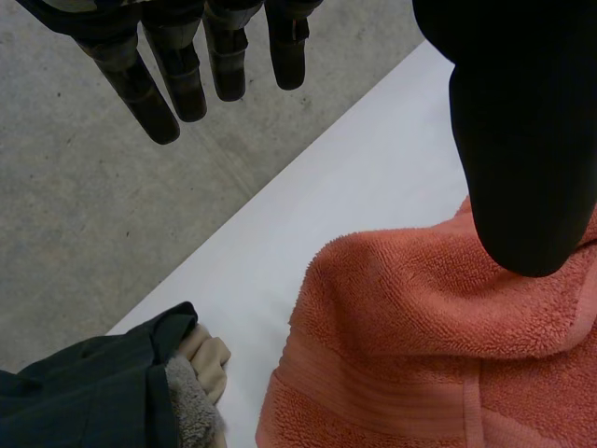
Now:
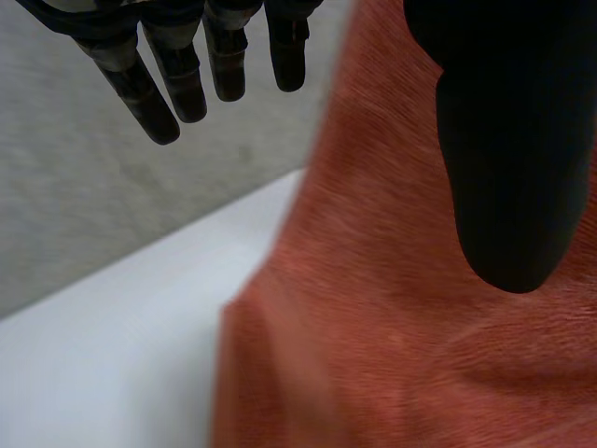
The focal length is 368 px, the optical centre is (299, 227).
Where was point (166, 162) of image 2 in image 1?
[247, 128]
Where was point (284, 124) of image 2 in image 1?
[333, 66]
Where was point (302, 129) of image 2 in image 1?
[350, 66]
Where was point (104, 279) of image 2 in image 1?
[230, 230]
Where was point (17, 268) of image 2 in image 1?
[168, 235]
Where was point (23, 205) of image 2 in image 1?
[160, 188]
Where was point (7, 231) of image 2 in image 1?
[156, 209]
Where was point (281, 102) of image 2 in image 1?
[326, 47]
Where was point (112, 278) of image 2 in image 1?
[235, 228]
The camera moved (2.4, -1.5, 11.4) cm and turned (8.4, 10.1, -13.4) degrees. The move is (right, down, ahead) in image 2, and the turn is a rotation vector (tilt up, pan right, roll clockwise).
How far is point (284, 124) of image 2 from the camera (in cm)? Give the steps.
Same point in image 1: (333, 66)
Lens distortion: small
With the camera's turn undone = (333, 66) rotated by (-8.4, -10.1, 13.4) degrees = (297, 132)
Parallax in x = 297 - 284 = 13 px
Pixels from centre = 297 - 299 = -2 px
Depth = (focal length * move right - pixels from centre * move ahead) / parallax = (368 * 2.4 - (-2) * 11.4) / 13 = (883.2 - (-22.8)) / 13 = 906 / 13 = 69.7 cm
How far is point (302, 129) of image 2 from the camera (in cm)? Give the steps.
Same point in image 1: (350, 66)
Lens distortion: small
With the camera's turn undone = (350, 66) rotated by (-8.4, -10.1, 13.4) degrees = (312, 136)
Parallax in x = 312 - 302 = 10 px
Pixels from centre = 312 - 299 = 13 px
Depth = (focal length * move right - pixels from centre * move ahead) / parallax = (368 * 2.4 - 13 * 11.4) / 10 = (883.2 - 148.2) / 10 = 735 / 10 = 73.5 cm
